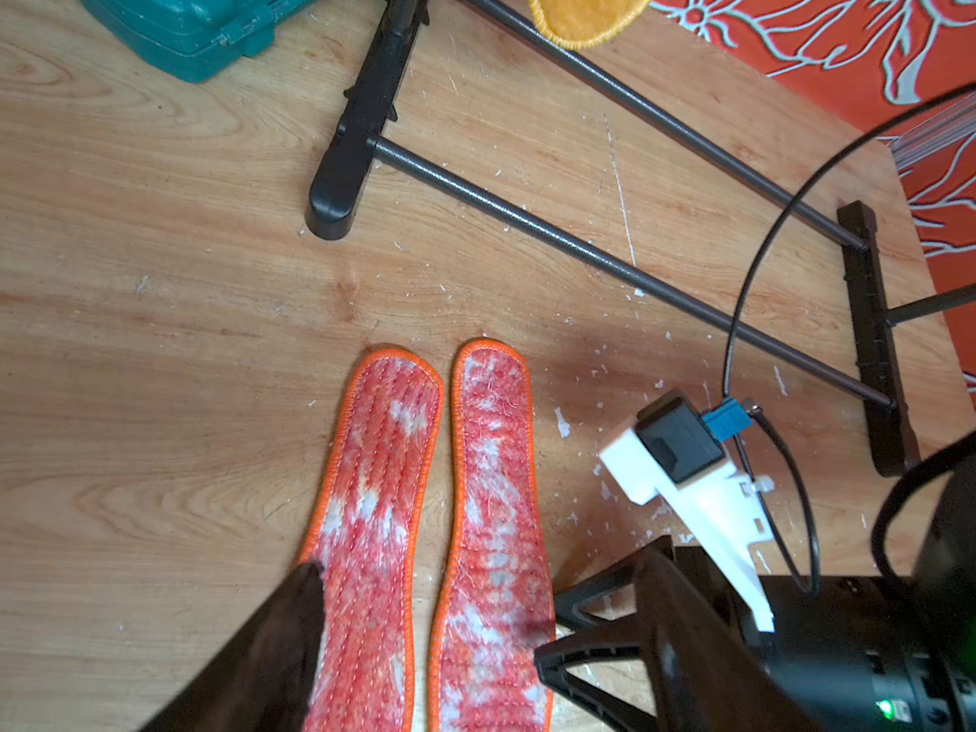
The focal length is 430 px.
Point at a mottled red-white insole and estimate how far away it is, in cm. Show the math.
Location: (366, 515)
Edge pixels: (307, 536), (414, 546)
Size in pixels = sqrt((414 - 307)^2 + (546 - 536)^2) = 107 px
Actual size: about 5.6 cm
Depth = focal length * actual size / size in pixels = 430 * 5.6 / 107 = 22.5 cm
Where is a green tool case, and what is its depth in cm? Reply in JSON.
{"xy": [189, 23], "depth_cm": 22.2}
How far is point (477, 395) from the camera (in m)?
0.271
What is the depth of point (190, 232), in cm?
23.6
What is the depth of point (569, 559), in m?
0.270
